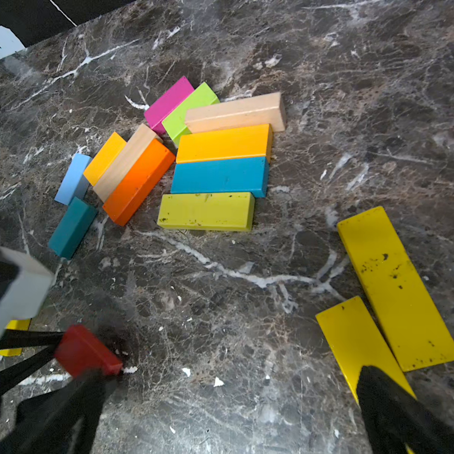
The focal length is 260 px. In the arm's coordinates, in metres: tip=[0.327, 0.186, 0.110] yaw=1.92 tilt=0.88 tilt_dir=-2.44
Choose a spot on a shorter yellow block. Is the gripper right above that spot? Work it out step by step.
Shorter yellow block: pixel (353, 341)
Where the gripper would land: (282, 357)
Offset right in the picture ≈ 0.046 m
Offset up in the picture ≈ 0.011 m
Picture right, in the arm's axes = (cos(yaw), sin(yaw)) = (cos(1.92), sin(1.92)) = (-0.342, 0.940)
Picture up, in the arm's axes = (-sin(yaw), cos(yaw)) = (-0.940, -0.342)
Move = offset right × picture right + offset up × picture up = 0.046 × (-0.342, 0.940) + 0.011 × (-0.940, -0.342) = (-0.026, 0.039) m
New position = tip + move = (0.327, 0.186) + (-0.026, 0.039) = (0.301, 0.225) m
Distance to move = √((-0.026)² + 0.039²) = 0.047 m
Lined up (within 0.02 m)? 0.047 ≥ 0.02, so no
